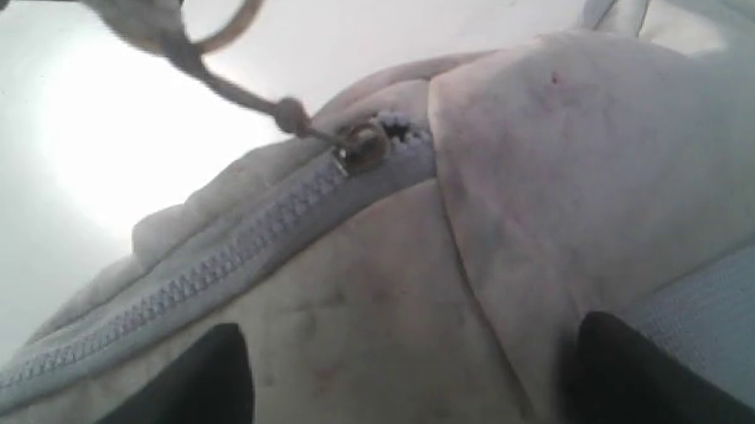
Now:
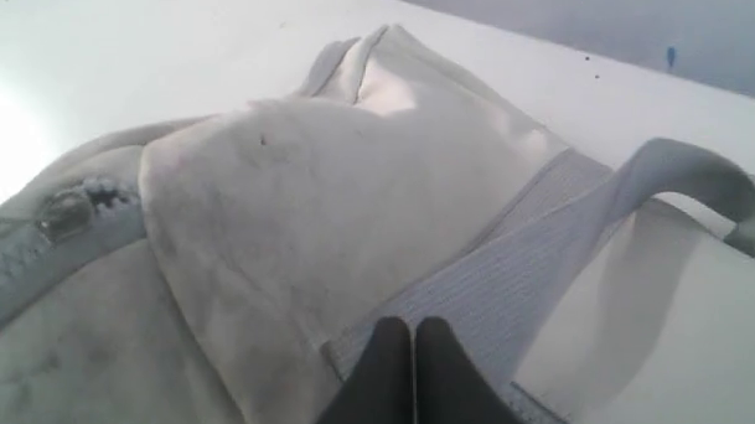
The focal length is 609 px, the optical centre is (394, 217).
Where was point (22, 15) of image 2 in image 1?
[282, 4]
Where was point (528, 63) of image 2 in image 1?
out of view
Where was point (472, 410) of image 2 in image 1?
on the gripper
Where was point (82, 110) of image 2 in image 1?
[332, 89]
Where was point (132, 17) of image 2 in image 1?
[377, 3]
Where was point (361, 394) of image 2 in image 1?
on the gripper
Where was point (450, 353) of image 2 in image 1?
on the gripper
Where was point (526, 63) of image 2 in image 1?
out of view
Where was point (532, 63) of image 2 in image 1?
out of view
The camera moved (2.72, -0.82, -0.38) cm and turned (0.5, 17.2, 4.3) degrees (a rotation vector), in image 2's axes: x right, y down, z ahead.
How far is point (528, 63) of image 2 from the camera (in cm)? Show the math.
Match in image 1: out of view, so can't triangulate
Depth by eye: about 35.8 cm
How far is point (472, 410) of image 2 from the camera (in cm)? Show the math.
Match in image 1: it moves with the camera, so can't triangulate
Depth by eye: about 8.3 cm
